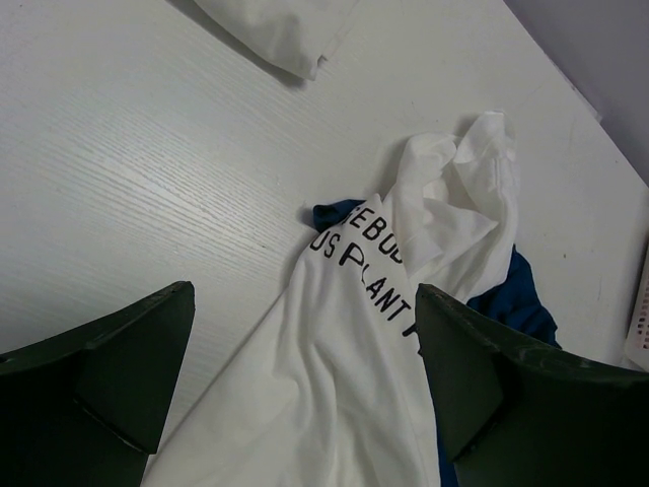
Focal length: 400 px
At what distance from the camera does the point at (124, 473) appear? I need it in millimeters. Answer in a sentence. From the viewpoint of this photo, the point at (124, 473) is 98 millimeters away.
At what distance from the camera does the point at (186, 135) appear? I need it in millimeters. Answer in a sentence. From the viewpoint of this photo, the point at (186, 135) is 292 millimeters away.
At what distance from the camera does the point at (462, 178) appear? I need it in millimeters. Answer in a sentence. From the viewpoint of this photo, the point at (462, 178) is 393 millimeters away.
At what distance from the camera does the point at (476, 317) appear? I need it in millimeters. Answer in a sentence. From the viewpoint of this photo, the point at (476, 317) is 106 millimeters away.
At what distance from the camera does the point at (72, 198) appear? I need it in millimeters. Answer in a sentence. From the viewpoint of this photo, the point at (72, 198) is 256 millimeters away.
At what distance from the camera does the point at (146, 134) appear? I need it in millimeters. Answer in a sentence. From the viewpoint of this photo, the point at (146, 134) is 279 millimeters away.
